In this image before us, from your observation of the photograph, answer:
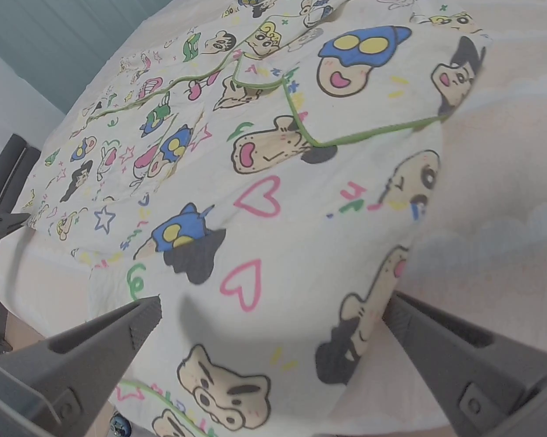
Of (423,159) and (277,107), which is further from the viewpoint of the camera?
(277,107)

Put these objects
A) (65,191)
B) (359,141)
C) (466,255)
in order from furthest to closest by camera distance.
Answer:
(65,191) > (359,141) > (466,255)

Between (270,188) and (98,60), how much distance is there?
82.82 inches

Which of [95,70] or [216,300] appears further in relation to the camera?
[95,70]

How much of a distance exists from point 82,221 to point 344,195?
23.0 cm

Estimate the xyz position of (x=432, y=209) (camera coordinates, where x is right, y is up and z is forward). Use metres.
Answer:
(0.065, 0.002, 0.083)

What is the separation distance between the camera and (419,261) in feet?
0.263

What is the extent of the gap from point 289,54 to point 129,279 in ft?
0.695

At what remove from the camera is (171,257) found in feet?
0.357

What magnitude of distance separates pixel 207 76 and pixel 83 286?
22.4 cm

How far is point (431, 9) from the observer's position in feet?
0.375

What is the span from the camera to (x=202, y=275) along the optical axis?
3.81 inches

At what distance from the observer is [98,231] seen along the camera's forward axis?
0.158m

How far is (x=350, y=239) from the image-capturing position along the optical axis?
8.1 cm

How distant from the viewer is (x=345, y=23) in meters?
0.155

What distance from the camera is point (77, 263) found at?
157 mm

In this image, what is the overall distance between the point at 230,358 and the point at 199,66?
265mm

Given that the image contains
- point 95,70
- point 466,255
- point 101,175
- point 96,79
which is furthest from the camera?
point 95,70

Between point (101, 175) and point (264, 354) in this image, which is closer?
point (264, 354)

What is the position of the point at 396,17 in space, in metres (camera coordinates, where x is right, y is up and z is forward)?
(0.106, 0.162, 0.130)

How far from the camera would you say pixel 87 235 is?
16.3cm

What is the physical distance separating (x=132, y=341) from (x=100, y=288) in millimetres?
81

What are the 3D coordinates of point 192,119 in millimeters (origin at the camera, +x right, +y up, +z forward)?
(-67, 81, 170)
